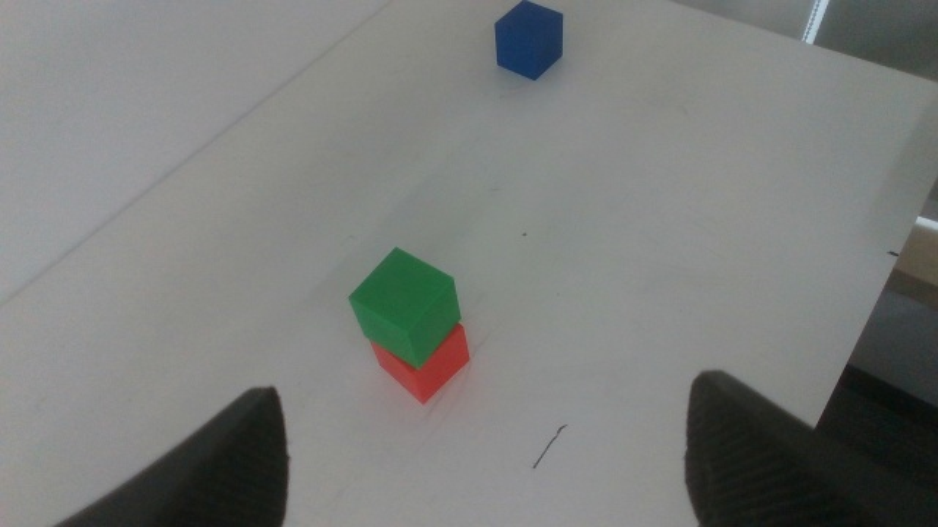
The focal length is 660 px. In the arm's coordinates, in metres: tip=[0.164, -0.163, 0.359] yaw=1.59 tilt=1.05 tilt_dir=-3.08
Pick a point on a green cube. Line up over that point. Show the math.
Green cube: pixel (405, 305)
Spot straight below the gripper: below the picture
Gap right in the picture ≈ -0.064 m
Gap up in the picture ≈ 0.195 m
Picture right, in the arm's axes = (cos(yaw), sin(yaw)) = (cos(1.59), sin(1.59)) = (-0.019, 1.000)
Picture up, in the arm's axes = (-sin(yaw), cos(yaw)) = (-1.000, -0.019)
Move = gap right × picture right + gap up × picture up = -0.064 × (-0.019, 1.000) + 0.195 × (-1.000, -0.019) = (-0.194, -0.068) m
New position = tip + move = (0.164, -0.163) + (-0.194, -0.068) = (-0.030, -0.231) m
Distance to move = √((-0.194)² + (-0.068)²) = 0.206 m
Lined up before moving (within 0.02 m)? 0.206 ≥ 0.02, so no
